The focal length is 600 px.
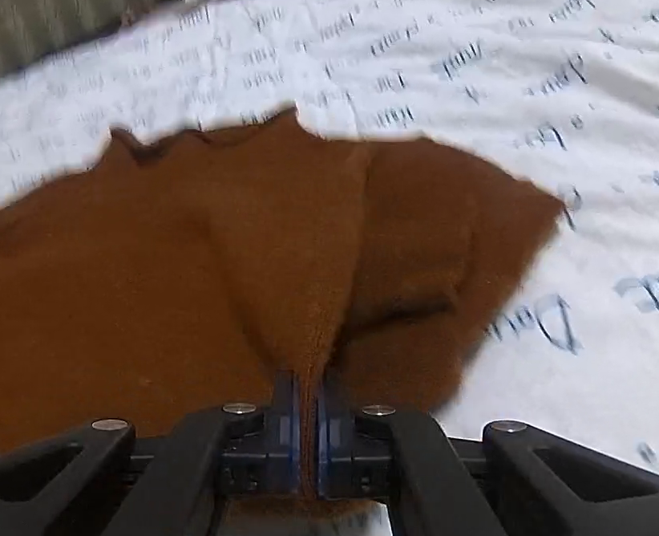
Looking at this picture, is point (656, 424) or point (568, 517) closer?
point (568, 517)

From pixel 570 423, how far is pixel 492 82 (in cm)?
25.7

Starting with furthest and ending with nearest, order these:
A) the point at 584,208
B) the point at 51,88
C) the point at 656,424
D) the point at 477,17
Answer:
the point at 51,88 → the point at 477,17 → the point at 584,208 → the point at 656,424

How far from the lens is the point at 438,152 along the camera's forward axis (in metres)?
0.310

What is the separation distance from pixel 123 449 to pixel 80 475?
0.041 feet

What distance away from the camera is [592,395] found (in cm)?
18.9

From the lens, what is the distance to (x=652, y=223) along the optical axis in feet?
0.771

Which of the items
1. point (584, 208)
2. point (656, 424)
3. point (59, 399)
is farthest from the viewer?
point (584, 208)

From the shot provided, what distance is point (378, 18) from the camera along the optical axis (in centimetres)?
53.1

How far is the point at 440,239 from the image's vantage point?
241 millimetres

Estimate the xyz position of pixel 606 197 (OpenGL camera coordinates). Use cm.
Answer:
(12.9, 3.2, -25.6)

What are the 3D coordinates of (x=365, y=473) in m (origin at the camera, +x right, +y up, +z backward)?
(0.006, -0.034, -0.094)

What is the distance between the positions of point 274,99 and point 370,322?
30.0cm

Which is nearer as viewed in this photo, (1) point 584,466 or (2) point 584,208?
(1) point 584,466

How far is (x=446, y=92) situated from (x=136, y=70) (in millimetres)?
405

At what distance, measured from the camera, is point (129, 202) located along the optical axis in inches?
14.84

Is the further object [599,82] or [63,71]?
[63,71]

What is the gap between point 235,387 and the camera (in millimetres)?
209

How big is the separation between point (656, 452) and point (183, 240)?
0.250 m

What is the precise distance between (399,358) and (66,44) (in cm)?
129.6

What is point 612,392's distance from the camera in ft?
0.612

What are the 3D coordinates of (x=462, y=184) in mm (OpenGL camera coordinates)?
(63, 39, -274)

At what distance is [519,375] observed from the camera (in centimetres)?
20.7
